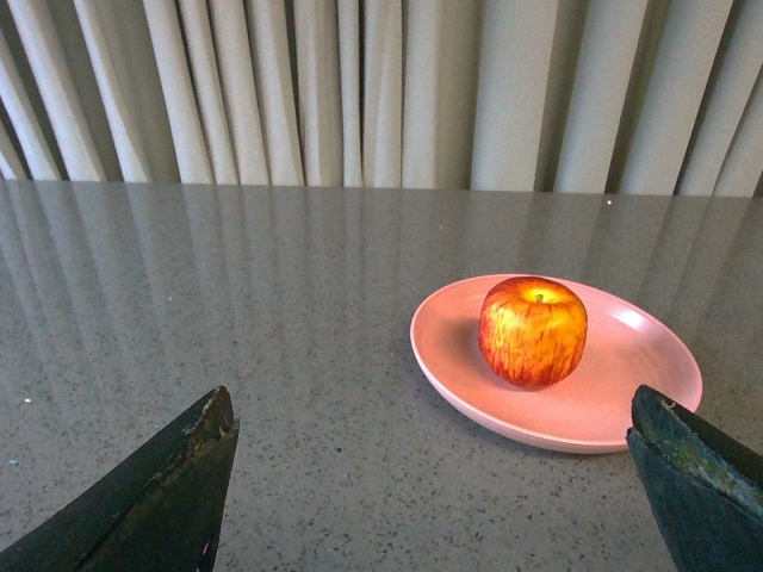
Tell me the width of the apple in the real world. (in inches) Around 2.6 inches.
depth of the apple
(in inches) Around 11.5 inches.
Give the 3D distance separating the plate at column 581, row 414 and the apple at column 533, row 318. (in inches) Around 3.0 inches.
